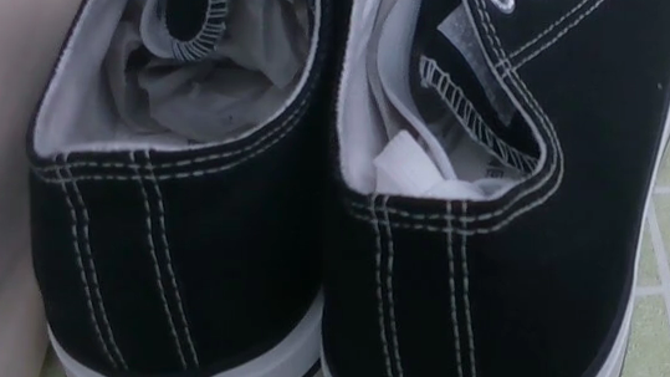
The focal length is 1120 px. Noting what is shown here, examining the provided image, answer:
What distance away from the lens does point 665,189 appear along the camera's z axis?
0.327 meters

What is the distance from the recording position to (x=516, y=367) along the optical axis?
217 millimetres

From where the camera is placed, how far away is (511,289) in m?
0.206

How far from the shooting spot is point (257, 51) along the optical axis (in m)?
0.248

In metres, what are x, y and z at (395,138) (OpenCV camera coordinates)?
(0.011, -0.009, 0.211)

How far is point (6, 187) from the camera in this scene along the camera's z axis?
299 millimetres

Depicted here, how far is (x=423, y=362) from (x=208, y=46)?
0.271ft

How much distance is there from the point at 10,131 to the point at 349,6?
11.8 centimetres

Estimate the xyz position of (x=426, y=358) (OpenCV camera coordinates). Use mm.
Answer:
(18, 33, 217)

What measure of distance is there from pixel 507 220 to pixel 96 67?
0.096 m

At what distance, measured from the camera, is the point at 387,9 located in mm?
219

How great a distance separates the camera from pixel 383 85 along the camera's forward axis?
0.699 feet

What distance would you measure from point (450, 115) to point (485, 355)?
0.047m

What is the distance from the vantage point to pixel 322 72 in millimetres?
225

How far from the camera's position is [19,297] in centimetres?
29.5

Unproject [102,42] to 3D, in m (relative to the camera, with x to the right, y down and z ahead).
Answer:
(-0.047, -0.030, 0.246)
